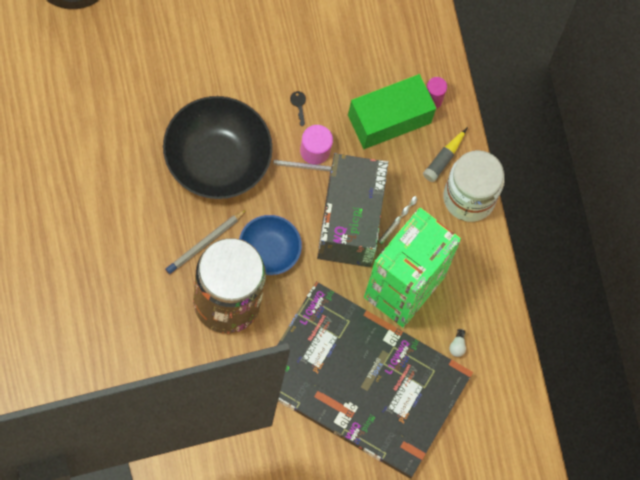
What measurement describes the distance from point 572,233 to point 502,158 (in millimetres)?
175

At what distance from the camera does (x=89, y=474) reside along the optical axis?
9.895 feet

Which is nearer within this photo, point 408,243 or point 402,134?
point 408,243

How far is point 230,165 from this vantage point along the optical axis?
10.374 ft

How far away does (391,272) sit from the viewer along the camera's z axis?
9.748 ft

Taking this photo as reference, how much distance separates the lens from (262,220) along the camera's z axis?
3.128 metres

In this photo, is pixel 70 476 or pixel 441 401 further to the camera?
pixel 441 401

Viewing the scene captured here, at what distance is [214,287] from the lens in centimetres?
296.2

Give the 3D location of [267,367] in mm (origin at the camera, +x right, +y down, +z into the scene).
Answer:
(-57, 138, 2633)

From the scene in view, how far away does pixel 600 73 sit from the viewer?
385.5 centimetres

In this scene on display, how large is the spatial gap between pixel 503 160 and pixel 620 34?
0.484 meters

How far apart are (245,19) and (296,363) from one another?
1.577 ft

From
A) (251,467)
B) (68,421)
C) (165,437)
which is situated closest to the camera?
(68,421)

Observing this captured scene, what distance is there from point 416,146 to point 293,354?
0.333m

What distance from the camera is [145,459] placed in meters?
3.037

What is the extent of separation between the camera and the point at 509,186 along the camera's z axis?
4.113 metres

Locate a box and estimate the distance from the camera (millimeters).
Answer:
(411,267), 2975 millimeters

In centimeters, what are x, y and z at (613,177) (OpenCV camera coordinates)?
(46.9, -10.0, 388.6)
